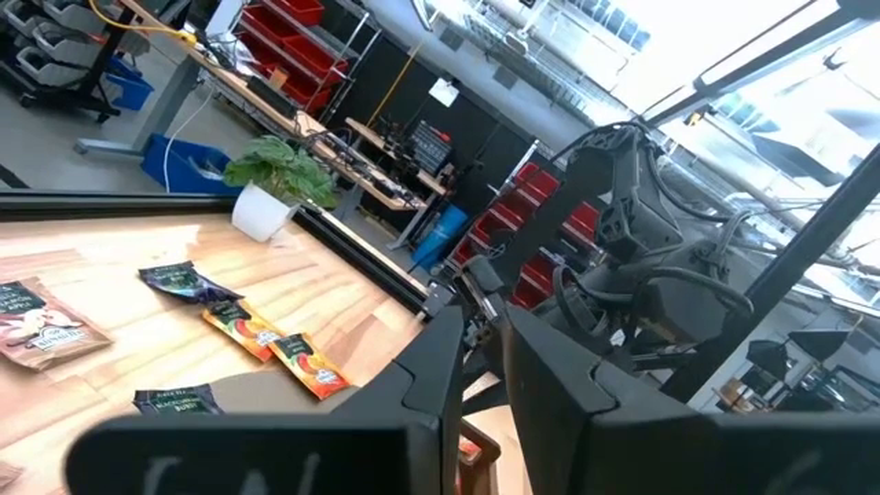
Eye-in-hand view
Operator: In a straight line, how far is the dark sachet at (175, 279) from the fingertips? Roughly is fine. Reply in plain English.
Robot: Distance from the fingertips to the dark sachet at (175, 279): 16 in.
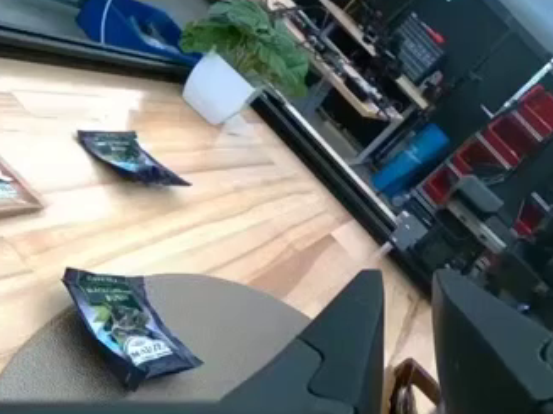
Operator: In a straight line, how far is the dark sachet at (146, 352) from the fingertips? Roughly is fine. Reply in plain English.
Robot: Distance from the fingertips to the dark sachet at (146, 352): 9 in.
